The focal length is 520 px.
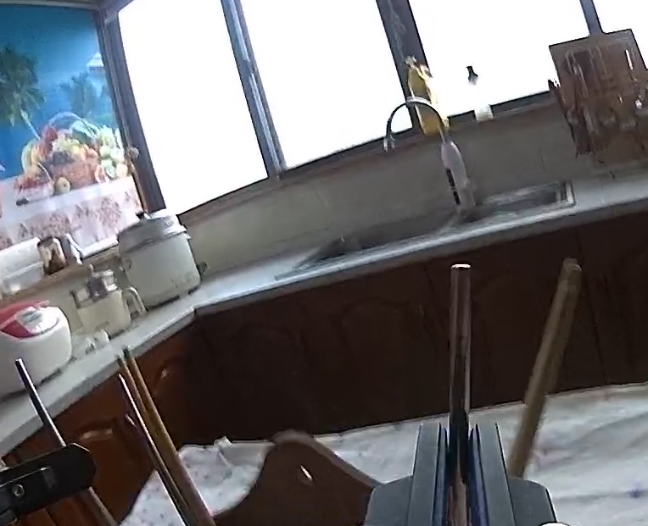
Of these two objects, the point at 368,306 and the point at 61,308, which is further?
the point at 61,308

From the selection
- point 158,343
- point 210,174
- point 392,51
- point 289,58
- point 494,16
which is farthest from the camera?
point 210,174

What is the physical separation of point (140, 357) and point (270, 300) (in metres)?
0.380

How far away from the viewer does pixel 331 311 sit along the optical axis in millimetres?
1320

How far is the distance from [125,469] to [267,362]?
50.4cm

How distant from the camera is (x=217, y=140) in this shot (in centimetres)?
220.6

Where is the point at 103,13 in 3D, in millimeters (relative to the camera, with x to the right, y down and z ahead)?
(-1159, -1219, 2219)

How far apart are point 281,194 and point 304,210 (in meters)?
0.120

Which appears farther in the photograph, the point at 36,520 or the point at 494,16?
the point at 494,16

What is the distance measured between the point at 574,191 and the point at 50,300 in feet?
5.124

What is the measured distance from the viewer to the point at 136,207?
232.2cm

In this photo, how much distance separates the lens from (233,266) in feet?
6.890

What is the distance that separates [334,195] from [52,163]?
1.186 meters

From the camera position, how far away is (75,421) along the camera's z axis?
1071 millimetres

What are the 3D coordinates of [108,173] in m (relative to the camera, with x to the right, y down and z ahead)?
(-0.983, -0.405, 2.194)

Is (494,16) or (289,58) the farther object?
(289,58)

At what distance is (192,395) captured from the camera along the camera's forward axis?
4.636 feet

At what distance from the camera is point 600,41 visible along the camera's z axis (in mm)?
1225

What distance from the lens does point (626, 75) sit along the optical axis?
3.941 feet

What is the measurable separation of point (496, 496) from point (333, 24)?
203.8 centimetres

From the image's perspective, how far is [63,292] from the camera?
1.529 metres

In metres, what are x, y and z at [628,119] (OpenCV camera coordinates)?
(0.811, -0.417, 1.219)

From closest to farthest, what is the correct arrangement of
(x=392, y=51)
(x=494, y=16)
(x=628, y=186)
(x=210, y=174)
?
(x=628, y=186) → (x=494, y=16) → (x=392, y=51) → (x=210, y=174)
